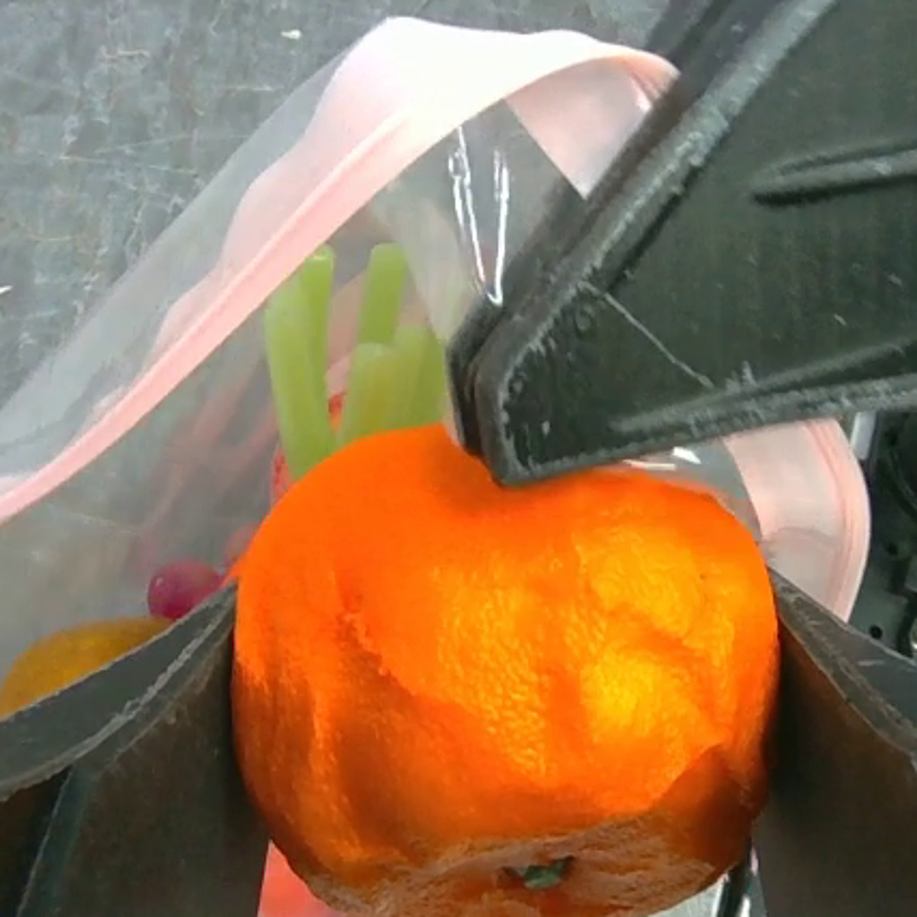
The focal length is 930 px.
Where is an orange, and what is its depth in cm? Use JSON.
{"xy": [503, 681], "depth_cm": 9.2}
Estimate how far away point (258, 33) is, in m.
0.485
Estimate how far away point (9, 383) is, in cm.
38.8
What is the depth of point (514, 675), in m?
0.092
